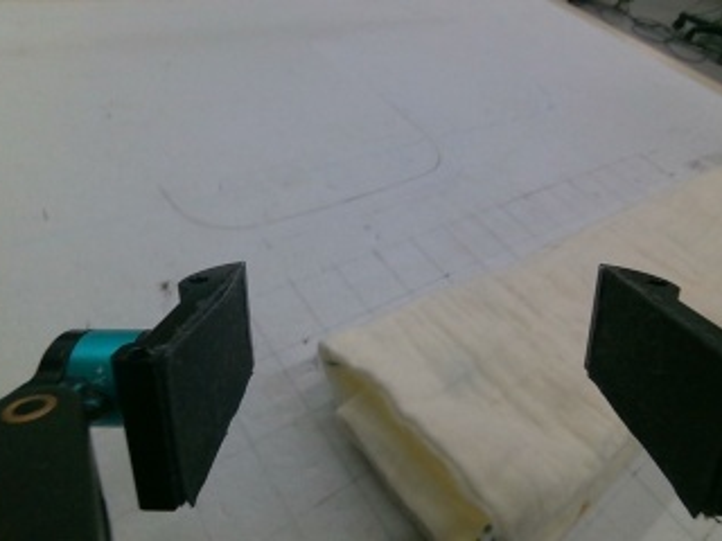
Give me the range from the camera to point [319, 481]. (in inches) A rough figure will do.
Close to 5 in.

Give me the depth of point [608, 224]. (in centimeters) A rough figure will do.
Close to 21 cm.

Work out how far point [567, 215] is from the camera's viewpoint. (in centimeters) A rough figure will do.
It's roughly 25 cm from the lens.

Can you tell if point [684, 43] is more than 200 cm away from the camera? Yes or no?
yes

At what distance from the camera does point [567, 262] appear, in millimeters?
190 mm.

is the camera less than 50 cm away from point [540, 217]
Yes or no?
yes

